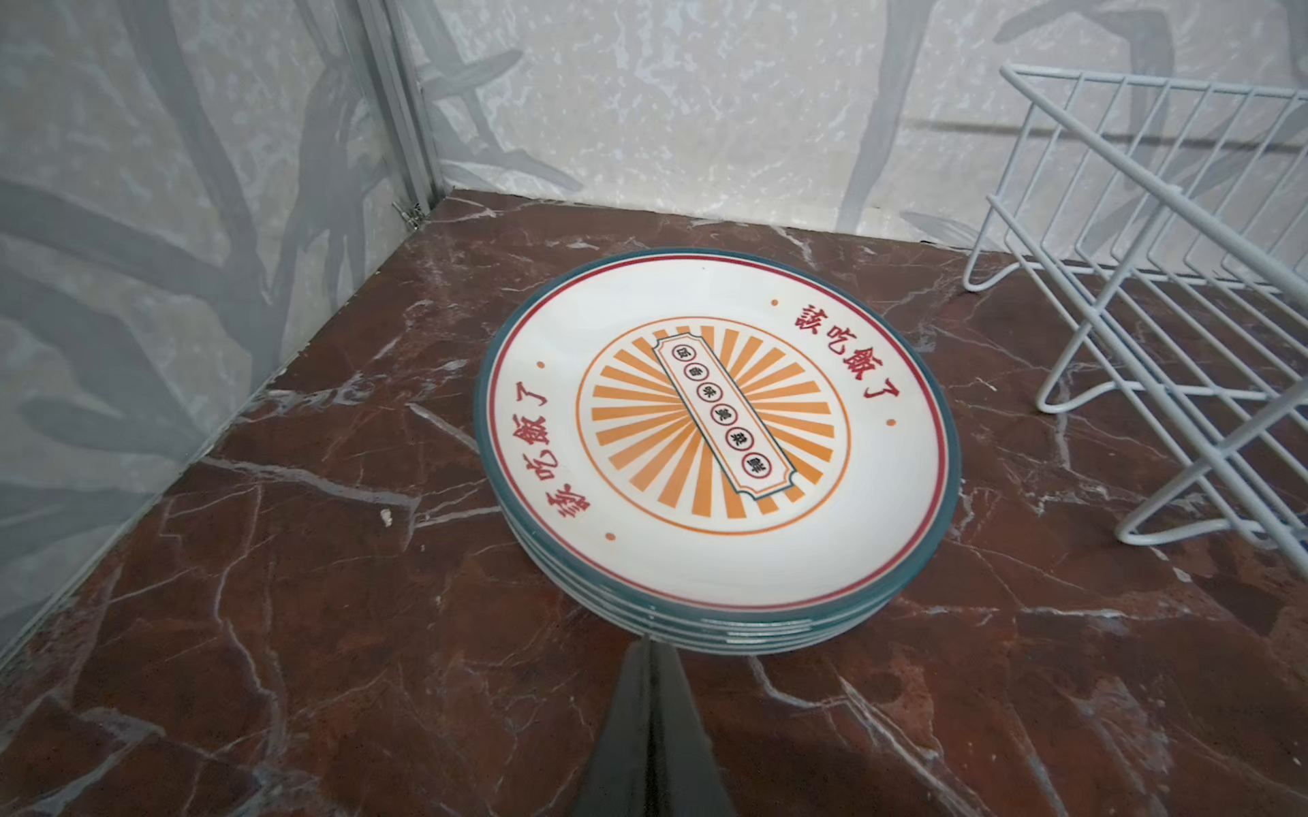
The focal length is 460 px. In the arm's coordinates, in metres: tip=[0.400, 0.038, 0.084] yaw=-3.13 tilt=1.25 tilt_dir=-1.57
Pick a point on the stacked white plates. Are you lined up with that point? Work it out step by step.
Stacked white plates: pixel (714, 453)
Where the gripper would land if it went straight down: (645, 749)
Error right in the picture: about 0.028 m
Error up in the picture: about 0.094 m
Picture right, in the arm's axes = (cos(yaw), sin(yaw)) = (cos(-3.13), sin(-3.13)) = (-1.000, -0.012)
Picture up, in the arm's axes = (-sin(yaw), cos(yaw)) = (0.012, -1.000)
Move = error right * picture right + error up * picture up = 0.028 * (-1.000, -0.012) + 0.094 * (0.012, -1.000) = (-0.027, -0.094) m
Target = tip + move = (0.400, 0.038) + (-0.027, -0.094) = (0.373, -0.056) m
Length of the move = sqrt((-0.027)^2 + (-0.094)^2) = 0.098 m
Lined up (within 0.02 m)? 0.098 >= 0.02, so no
